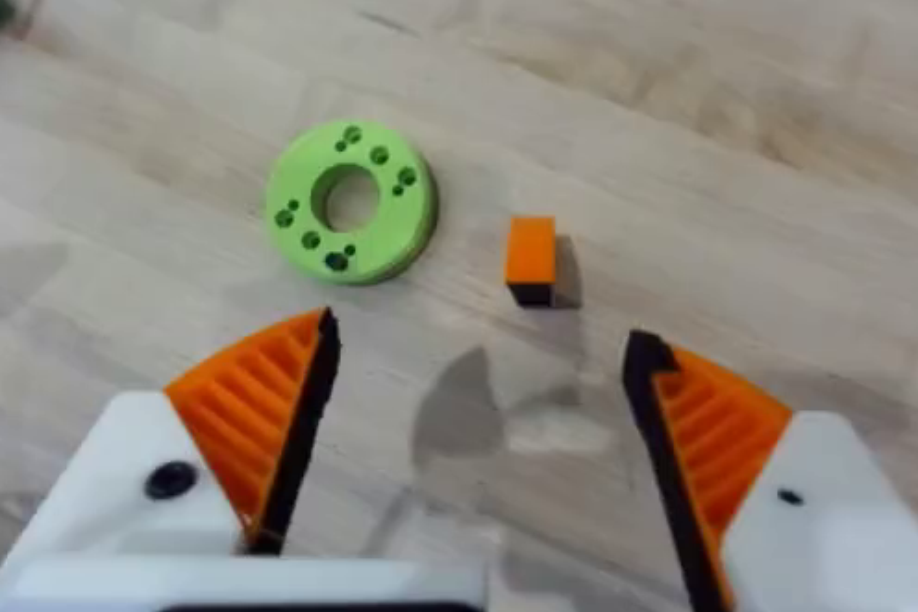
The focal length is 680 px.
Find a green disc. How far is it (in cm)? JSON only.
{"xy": [348, 257], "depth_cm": 35.0}
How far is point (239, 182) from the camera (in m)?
0.383
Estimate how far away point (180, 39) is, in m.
0.399
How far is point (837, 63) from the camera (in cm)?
35.1
